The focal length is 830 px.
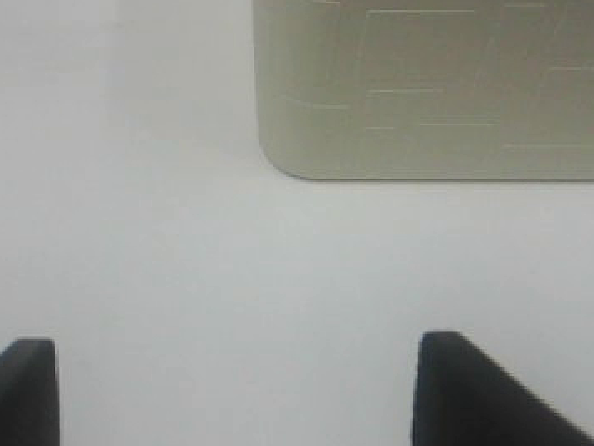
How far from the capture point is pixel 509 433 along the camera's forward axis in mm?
93

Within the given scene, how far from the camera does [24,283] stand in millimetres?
419

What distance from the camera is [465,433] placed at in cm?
10.4

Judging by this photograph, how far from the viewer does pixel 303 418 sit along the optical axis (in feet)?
1.275

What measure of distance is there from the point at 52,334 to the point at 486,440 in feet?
1.106

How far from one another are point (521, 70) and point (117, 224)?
21.9 centimetres

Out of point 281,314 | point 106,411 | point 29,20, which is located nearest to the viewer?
point 106,411

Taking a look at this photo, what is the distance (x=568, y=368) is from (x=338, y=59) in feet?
0.603

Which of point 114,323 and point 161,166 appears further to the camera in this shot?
point 161,166

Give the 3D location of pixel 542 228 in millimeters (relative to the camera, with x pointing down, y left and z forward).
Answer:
(2, -133, 469)

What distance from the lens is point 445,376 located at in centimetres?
10.9

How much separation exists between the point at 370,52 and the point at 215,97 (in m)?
0.153

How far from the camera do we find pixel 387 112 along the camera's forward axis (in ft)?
1.386

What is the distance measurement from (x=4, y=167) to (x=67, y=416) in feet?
0.522

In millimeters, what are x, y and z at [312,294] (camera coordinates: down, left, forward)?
(36, -7, 430)

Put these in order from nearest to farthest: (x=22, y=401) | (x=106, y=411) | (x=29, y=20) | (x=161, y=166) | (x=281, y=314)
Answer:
1. (x=22, y=401)
2. (x=106, y=411)
3. (x=281, y=314)
4. (x=161, y=166)
5. (x=29, y=20)

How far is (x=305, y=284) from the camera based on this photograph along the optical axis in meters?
0.433

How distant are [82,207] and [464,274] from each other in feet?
0.678

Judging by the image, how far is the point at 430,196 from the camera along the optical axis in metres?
0.477

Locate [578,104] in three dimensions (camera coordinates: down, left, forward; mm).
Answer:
(-59, -138, 425)

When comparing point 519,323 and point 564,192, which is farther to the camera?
point 564,192

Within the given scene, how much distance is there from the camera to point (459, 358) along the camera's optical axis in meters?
0.111

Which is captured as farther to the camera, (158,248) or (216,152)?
(216,152)
